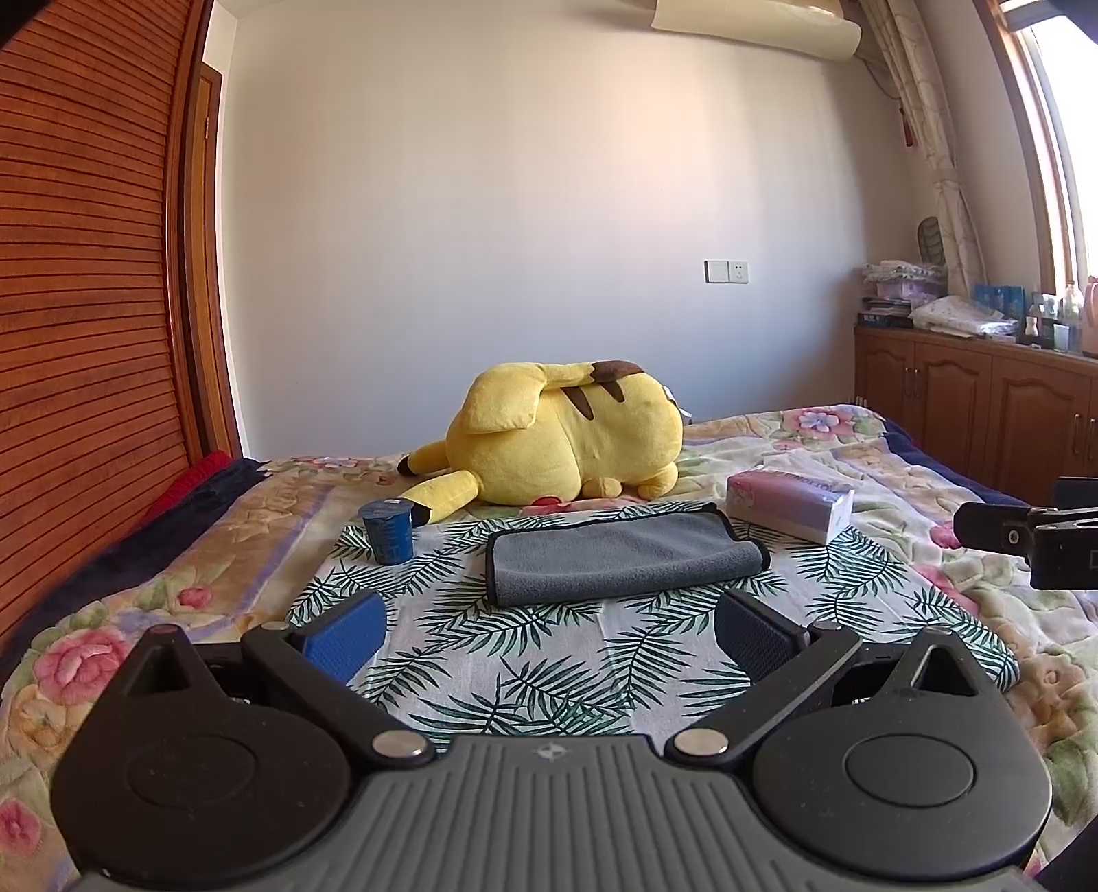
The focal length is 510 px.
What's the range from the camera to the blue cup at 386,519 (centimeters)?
Around 54.7 centimeters.
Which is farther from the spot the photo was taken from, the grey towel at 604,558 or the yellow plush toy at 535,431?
I think the yellow plush toy.
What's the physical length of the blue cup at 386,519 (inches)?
My estimate is 3.0 inches.
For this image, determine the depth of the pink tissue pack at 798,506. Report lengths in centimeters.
Estimated at 55.2 centimeters.
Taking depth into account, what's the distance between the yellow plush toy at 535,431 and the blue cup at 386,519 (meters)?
It comes to 0.282 meters.
